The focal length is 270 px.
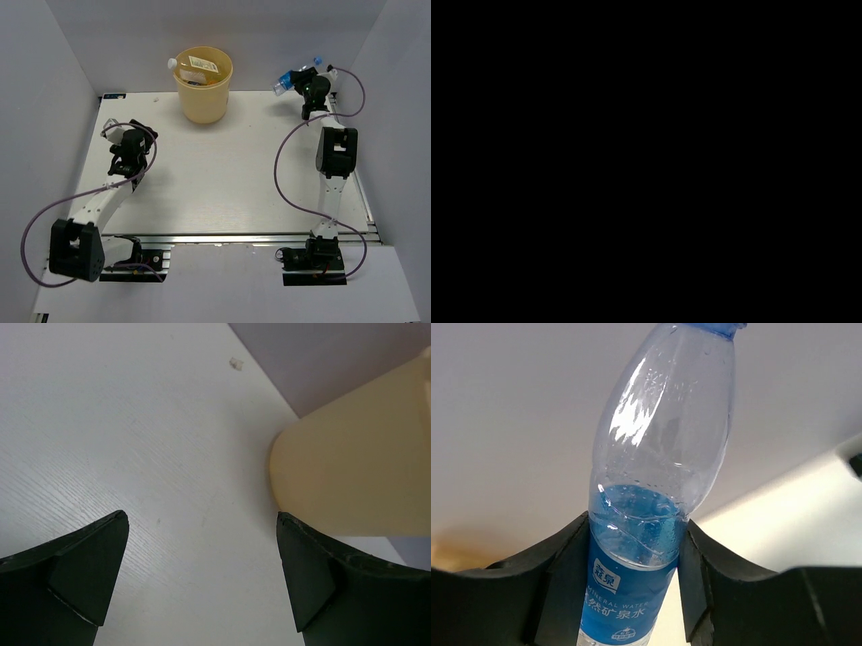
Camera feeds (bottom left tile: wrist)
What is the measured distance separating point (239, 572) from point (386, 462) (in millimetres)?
227

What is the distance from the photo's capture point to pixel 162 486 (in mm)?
331

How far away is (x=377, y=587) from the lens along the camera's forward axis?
59mm

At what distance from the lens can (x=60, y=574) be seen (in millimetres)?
83

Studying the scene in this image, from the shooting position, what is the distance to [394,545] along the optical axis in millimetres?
672

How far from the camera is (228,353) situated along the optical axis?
45.2 centimetres

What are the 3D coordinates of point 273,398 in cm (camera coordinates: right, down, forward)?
(10.8, -16.0, 50.1)

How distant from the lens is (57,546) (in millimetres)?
91

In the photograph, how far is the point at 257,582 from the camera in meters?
0.390

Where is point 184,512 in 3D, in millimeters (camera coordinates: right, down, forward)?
(-39, 36, 343)

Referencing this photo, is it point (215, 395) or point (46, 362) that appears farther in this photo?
point (215, 395)

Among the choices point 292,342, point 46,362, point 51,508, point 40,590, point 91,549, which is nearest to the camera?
point 40,590

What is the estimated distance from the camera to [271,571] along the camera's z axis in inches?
16.23

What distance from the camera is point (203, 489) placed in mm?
366

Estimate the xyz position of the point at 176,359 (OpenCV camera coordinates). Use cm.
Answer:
(-5.6, -18.0, 38.4)

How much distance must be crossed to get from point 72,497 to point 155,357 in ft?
0.720

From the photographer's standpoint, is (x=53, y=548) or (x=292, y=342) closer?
(x=53, y=548)

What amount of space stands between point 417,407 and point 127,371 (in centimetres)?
32.4

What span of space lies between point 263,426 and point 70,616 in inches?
16.86

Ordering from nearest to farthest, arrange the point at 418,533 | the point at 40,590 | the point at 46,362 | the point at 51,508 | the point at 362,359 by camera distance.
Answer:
the point at 40,590 < the point at 51,508 < the point at 46,362 < the point at 418,533 < the point at 362,359

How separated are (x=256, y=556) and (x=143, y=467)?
0.210 m

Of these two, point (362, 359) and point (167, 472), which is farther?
point (362, 359)

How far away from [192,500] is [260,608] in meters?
0.189
